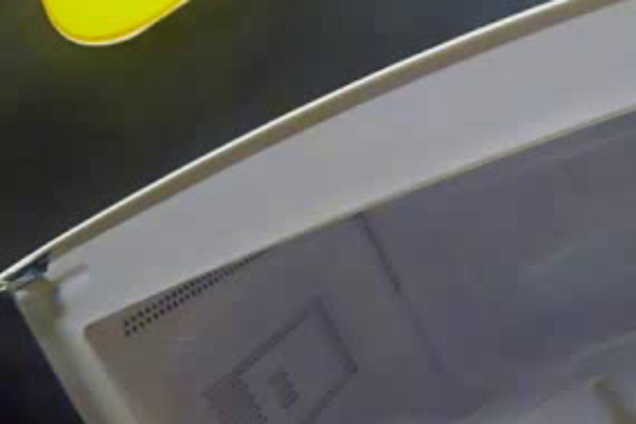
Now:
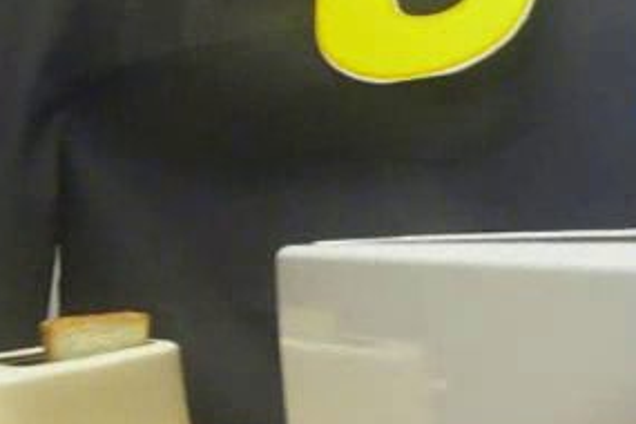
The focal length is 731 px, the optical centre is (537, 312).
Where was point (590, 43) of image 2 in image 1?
out of view
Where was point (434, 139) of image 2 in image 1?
[210, 75]
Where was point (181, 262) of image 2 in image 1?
hidden
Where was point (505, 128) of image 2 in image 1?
[285, 30]
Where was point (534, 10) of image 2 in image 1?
out of view
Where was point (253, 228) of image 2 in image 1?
hidden
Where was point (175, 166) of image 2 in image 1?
out of view
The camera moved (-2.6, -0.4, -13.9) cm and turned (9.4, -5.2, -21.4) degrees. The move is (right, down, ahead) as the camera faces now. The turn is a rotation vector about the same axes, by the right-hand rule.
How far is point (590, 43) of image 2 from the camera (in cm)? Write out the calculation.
Match in image 1: out of view, so can't triangulate
Depth by eye ≈ 63.5 cm
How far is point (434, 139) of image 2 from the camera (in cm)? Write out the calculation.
Match in image 1: (210, 75)
Lens distortion: too large to triangulate
Depth by eye ≈ 69.4 cm
